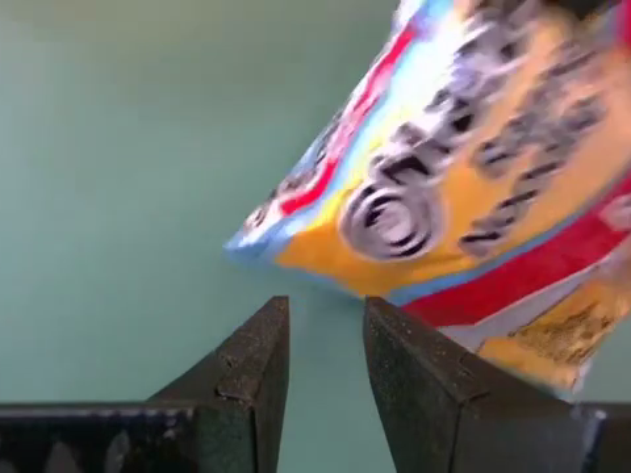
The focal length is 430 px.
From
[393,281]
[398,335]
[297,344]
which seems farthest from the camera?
[297,344]

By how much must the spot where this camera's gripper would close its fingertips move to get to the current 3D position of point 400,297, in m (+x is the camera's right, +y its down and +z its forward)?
(0.018, -0.004, 0.001)

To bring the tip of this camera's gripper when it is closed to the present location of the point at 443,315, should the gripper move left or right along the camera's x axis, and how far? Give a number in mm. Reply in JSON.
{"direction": "right", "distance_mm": 31}

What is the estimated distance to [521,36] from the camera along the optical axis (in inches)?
3.55

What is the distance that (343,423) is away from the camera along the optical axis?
13.0 centimetres

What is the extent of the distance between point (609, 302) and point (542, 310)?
18mm

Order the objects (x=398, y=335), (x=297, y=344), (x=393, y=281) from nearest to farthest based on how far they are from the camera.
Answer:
(x=398, y=335) → (x=393, y=281) → (x=297, y=344)

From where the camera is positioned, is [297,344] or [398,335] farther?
[297,344]

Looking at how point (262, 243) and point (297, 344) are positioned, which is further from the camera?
point (297, 344)

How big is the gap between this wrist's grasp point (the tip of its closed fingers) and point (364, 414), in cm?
4.4

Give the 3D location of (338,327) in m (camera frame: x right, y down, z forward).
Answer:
(0.007, 0.030, 0.139)

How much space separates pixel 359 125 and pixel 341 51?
0.267 feet

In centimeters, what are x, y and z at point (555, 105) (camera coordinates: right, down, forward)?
(5.1, -2.8, 9.5)

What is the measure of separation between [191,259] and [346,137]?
0.212 feet

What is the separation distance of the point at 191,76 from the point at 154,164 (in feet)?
0.12

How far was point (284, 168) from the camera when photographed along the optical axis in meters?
0.15

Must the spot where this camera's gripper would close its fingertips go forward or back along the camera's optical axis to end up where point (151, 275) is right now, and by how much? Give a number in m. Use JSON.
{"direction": "forward", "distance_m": 0.021}

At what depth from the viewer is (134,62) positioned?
149 millimetres

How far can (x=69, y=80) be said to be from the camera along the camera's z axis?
14.2 cm

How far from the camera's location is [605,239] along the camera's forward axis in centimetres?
10.8

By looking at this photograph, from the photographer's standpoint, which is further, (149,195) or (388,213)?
(149,195)

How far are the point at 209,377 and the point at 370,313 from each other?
45mm

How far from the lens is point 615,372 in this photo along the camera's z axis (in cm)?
15.5

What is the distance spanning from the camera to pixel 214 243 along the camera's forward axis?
0.451ft

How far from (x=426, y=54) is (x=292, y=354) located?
91 millimetres

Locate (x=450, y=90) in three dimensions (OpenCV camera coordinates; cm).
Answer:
(2.8, -3.1, 9.1)

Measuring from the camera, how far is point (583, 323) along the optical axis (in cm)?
12.0
